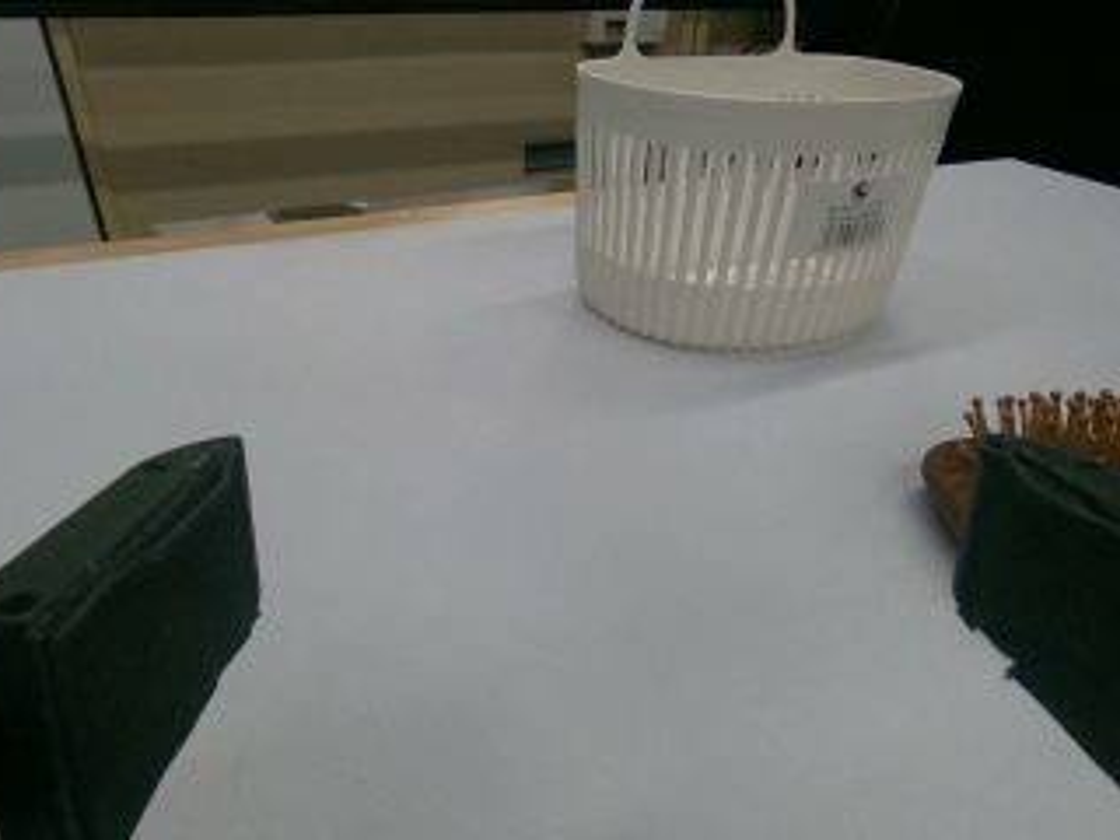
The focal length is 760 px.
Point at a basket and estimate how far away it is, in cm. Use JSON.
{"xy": [754, 155], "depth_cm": 26.9}
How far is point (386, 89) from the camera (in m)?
1.377
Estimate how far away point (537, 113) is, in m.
1.517
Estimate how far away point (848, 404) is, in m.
0.284
